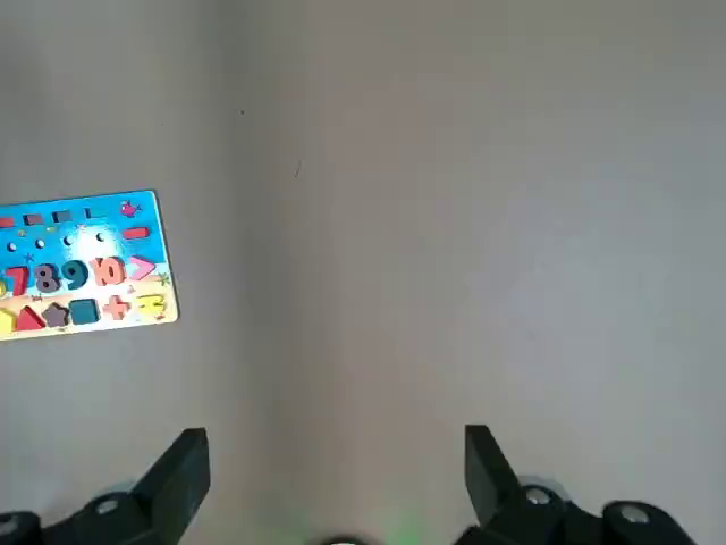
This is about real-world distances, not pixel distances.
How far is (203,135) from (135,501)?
0.532 metres

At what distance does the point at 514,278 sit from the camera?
590 mm

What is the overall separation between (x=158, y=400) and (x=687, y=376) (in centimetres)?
75.4

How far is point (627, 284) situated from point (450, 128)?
318 millimetres

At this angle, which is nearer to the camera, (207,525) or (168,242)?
(168,242)

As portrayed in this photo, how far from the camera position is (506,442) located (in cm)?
63.6

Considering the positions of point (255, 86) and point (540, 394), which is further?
point (540, 394)

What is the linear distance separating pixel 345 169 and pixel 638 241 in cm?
39.9

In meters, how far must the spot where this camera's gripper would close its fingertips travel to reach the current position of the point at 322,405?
0.492

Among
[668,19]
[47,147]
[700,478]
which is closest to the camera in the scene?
[668,19]

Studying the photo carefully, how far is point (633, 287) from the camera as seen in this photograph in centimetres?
59.1

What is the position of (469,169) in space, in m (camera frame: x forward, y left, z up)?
(0.564, -0.134, 0.135)

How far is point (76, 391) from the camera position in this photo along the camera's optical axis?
0.624 m

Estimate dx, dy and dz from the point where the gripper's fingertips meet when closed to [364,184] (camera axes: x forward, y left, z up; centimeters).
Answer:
(41.3, -0.9, 17.1)

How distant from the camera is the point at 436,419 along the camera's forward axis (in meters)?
0.630

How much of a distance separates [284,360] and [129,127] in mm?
365

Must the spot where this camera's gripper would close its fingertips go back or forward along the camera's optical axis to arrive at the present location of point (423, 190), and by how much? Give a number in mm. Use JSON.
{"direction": "forward", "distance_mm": 414}

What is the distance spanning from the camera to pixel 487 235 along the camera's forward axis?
58.0 centimetres

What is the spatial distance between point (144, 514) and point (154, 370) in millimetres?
578

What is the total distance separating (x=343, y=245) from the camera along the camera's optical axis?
58.4 cm

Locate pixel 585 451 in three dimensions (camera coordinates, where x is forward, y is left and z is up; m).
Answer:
(0.638, -0.324, -0.259)

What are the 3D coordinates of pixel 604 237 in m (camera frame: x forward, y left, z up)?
(0.579, -0.317, 0.049)

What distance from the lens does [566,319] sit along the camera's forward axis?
0.600m

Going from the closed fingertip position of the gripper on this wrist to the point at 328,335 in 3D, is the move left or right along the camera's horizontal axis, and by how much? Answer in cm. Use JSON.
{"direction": "left", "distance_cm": 4.2}

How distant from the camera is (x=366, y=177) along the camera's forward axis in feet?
1.860

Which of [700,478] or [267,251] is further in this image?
[700,478]

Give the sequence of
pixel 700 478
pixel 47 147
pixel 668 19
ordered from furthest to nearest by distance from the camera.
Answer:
pixel 700 478, pixel 47 147, pixel 668 19
